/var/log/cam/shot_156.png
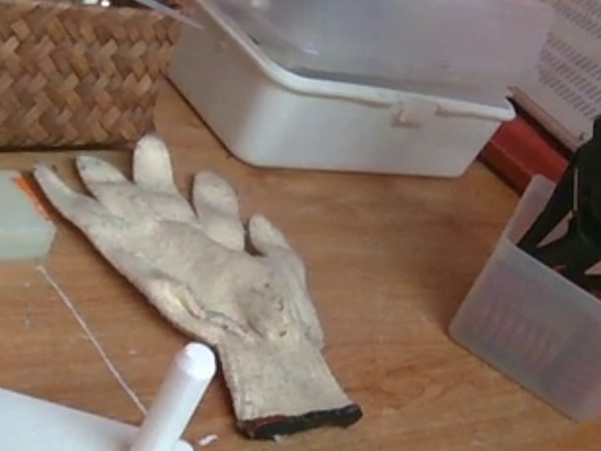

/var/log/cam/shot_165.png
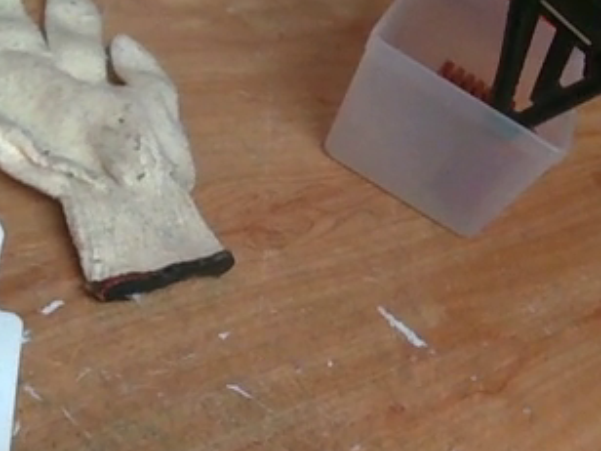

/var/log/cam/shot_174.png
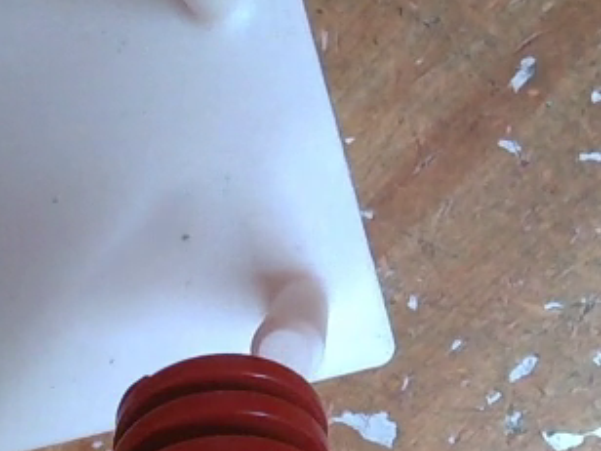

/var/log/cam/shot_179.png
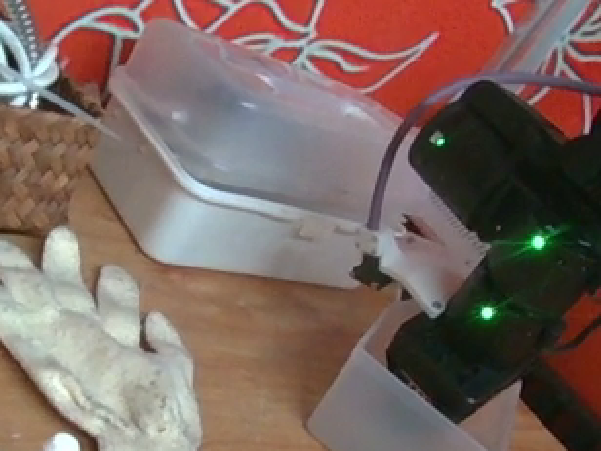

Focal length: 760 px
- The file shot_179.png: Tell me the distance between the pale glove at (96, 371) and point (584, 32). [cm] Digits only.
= 69.0
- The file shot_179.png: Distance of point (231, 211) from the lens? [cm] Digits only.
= 54.4
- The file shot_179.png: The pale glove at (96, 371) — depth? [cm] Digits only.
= 39.4
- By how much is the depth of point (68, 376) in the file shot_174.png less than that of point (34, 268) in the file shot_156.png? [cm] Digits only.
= 14.7
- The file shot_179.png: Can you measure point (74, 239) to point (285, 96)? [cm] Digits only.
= 18.6
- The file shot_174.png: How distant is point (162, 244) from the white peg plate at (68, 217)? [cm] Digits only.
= 2.6
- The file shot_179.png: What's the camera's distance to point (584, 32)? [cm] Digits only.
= 87.4
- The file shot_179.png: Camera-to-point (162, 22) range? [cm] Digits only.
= 57.6
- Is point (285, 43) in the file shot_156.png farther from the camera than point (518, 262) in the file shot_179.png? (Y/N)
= Y
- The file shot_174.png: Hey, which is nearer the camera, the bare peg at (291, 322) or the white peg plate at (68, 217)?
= bare peg
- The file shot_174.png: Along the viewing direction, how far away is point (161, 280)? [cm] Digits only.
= 19.7
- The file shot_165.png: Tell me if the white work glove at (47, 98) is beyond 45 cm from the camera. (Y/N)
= N
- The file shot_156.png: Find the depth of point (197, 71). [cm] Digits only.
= 55.2
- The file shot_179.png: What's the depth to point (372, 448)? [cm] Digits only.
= 46.4
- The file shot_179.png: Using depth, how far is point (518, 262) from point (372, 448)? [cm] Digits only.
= 14.2
